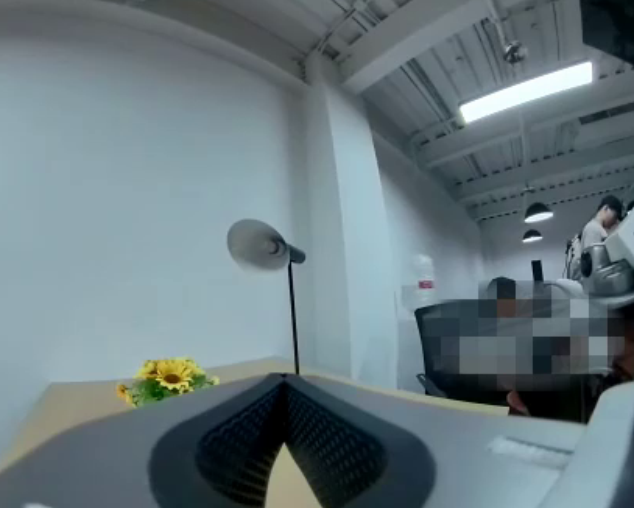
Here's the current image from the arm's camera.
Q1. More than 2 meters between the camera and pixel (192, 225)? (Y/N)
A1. N

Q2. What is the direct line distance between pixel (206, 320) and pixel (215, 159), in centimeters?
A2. About 80.1 centimeters.

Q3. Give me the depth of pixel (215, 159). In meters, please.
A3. The depth is 1.087 meters.

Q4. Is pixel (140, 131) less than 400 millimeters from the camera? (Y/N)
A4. N

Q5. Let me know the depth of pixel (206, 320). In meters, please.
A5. About 0.927 meters.

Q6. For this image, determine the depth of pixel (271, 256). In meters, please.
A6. Maybe 0.516 meters.

